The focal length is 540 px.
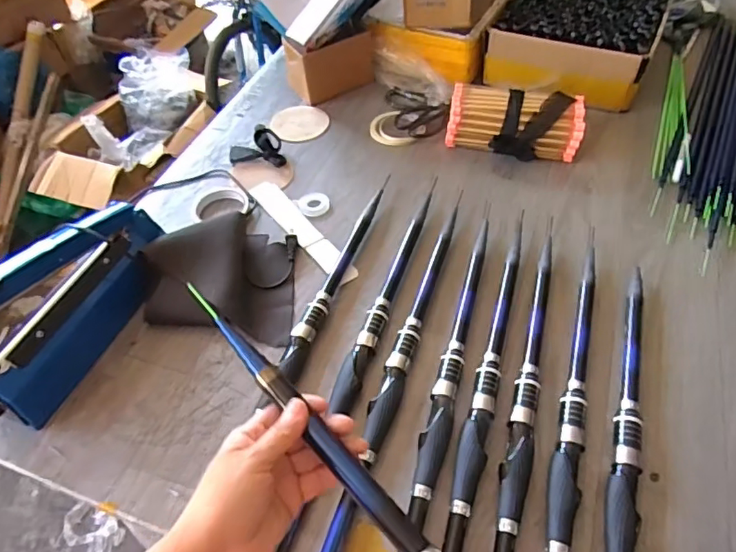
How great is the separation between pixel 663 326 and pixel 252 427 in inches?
21.17

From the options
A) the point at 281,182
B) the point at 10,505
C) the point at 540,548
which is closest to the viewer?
the point at 540,548

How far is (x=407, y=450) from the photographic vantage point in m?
0.59

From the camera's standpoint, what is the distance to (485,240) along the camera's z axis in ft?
2.51

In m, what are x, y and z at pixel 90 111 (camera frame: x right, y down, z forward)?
(-0.982, -0.582, 1.909)

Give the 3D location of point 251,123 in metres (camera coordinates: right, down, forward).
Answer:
(-0.218, -0.285, 1.009)

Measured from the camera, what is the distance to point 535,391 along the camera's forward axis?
60.1 cm

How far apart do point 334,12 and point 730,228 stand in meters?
0.71

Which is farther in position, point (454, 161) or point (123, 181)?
point (123, 181)

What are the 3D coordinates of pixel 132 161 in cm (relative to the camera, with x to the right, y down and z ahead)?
(-75.8, -37.0, 173.8)

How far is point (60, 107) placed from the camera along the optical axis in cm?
200.6

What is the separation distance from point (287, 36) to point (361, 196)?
33.8 cm

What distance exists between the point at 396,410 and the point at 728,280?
1.545 feet

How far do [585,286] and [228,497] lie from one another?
53.1 cm

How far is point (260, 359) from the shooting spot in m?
0.41

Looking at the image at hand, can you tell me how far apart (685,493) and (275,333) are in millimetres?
486

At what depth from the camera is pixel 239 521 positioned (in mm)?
333

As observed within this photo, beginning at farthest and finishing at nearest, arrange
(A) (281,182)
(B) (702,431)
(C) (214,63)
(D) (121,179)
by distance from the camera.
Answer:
(C) (214,63) > (D) (121,179) > (A) (281,182) > (B) (702,431)

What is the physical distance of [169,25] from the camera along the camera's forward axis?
229.5 cm

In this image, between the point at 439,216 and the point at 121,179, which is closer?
the point at 439,216

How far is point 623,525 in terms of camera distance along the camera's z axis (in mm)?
512

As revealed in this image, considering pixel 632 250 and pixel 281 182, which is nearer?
pixel 632 250

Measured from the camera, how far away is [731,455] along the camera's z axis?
564 millimetres
